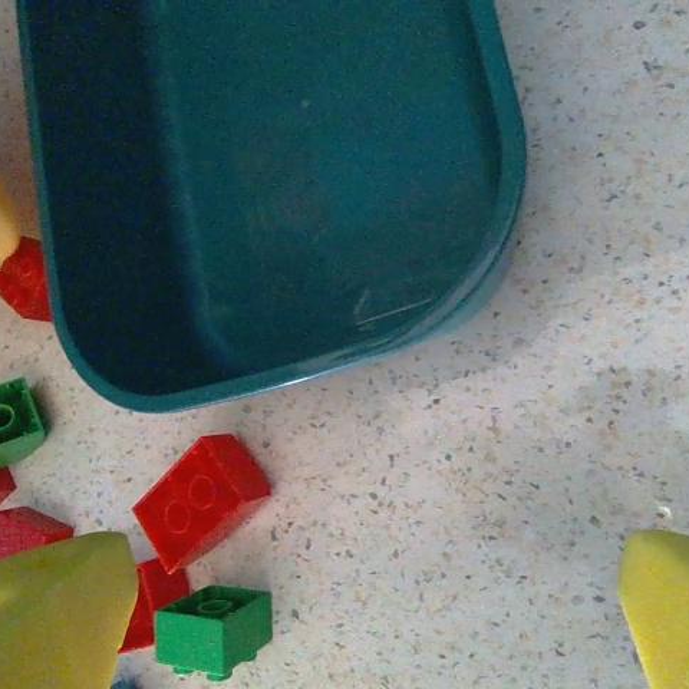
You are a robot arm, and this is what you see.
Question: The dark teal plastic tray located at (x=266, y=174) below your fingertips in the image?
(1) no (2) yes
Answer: 1

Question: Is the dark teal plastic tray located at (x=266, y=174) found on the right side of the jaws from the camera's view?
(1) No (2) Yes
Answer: 1

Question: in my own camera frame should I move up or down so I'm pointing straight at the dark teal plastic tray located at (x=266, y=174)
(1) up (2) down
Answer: 1

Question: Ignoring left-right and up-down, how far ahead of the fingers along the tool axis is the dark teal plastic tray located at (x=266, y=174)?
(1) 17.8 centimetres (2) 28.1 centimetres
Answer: 1

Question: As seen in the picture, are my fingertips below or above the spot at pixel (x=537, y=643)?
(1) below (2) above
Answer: 2

